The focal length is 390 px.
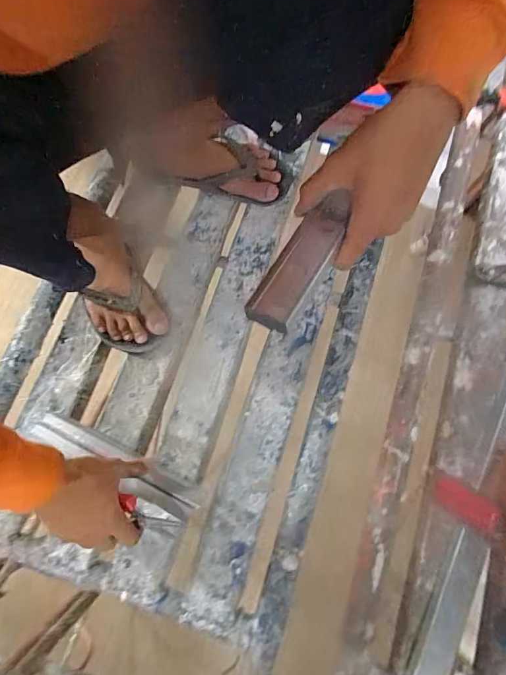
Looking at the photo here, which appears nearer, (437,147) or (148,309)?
(437,147)

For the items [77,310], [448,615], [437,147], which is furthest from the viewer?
[77,310]

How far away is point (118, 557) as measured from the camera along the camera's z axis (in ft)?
1.703

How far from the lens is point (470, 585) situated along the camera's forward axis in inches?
19.55

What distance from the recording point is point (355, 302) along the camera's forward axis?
23.97 inches

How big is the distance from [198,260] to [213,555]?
0.430 meters

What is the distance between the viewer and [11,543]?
51.0 cm

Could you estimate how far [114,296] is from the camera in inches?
21.92

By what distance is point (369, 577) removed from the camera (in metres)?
0.528

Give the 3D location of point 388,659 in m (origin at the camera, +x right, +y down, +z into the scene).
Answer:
(0.173, 0.413, 0.513)

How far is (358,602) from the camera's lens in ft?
1.720

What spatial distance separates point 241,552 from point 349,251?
1.393ft

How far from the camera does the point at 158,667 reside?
183.6 centimetres

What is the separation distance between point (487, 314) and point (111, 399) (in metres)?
0.583

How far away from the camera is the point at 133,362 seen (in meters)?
0.583

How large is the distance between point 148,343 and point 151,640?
1982 mm

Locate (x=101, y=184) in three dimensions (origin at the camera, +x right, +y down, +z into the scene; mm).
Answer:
(-258, -261, 648)

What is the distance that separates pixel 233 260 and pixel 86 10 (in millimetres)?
401

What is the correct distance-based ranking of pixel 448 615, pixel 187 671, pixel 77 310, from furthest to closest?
pixel 187 671 > pixel 77 310 > pixel 448 615

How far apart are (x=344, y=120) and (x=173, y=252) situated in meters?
0.333

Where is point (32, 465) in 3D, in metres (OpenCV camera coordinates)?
(-0.209, 0.121, 0.365)

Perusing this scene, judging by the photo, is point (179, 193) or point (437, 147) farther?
point (179, 193)

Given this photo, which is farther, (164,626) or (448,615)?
(164,626)
